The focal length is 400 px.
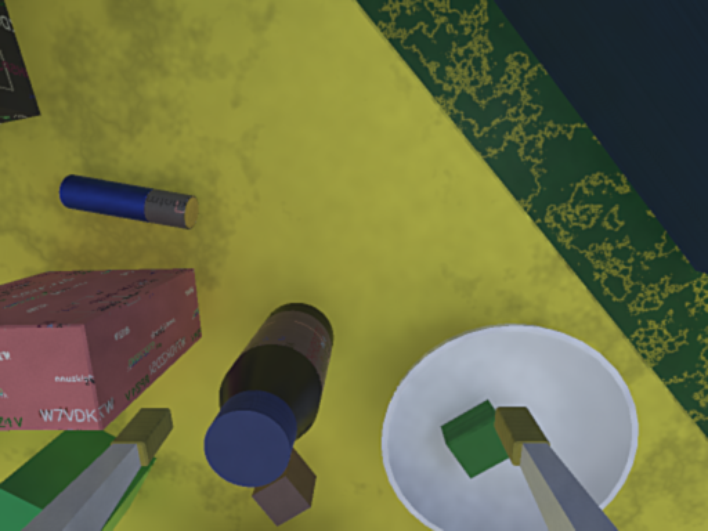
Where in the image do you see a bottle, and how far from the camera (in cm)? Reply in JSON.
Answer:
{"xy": [270, 396], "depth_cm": 14.5}

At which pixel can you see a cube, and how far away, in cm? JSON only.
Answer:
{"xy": [288, 491], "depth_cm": 22.8}

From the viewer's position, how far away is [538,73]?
29.82 inches

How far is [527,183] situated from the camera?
800 millimetres

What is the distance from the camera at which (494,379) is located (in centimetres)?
23.1

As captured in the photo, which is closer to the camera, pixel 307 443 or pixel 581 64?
pixel 307 443

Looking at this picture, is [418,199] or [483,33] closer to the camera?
[418,199]

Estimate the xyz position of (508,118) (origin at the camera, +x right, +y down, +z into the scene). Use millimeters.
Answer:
(300, -286, 776)

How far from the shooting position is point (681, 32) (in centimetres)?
46.6

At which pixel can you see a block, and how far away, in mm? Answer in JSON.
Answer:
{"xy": [474, 440], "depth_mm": 219}

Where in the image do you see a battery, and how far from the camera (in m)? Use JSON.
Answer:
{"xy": [129, 201], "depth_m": 0.203}

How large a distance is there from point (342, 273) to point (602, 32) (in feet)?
1.966

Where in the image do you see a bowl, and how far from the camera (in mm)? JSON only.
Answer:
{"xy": [506, 376], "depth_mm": 231}

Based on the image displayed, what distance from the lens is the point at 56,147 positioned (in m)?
0.217

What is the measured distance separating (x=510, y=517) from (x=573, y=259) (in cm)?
71.9

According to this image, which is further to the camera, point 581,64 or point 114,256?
point 581,64

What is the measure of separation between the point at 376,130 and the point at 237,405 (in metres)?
0.148

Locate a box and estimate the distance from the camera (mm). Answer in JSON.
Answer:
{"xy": [90, 343], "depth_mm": 143}

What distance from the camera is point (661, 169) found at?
67.8cm

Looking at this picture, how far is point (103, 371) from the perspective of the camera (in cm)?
14.9

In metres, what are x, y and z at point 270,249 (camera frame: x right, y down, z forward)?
(-0.047, -0.009, 0.224)

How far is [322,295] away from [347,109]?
101 mm

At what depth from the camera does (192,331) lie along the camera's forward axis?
0.224 metres
